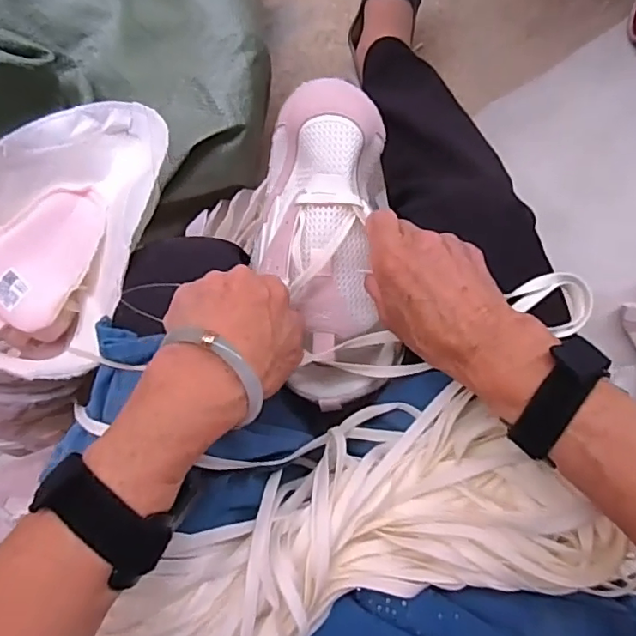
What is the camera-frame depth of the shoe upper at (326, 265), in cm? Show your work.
Opposite edges: (312, 79), (335, 409)
Physical size parallel to the image plane ~ 24.7 cm
Size in the image = sqrt((335 - 312)**2 + (409 - 79)**2) = 331 px
Focal length ~ 550 px
Distance from the camera = focal length * physical size / size in the image = 550 * 24.7 / 331 = 41.0 cm
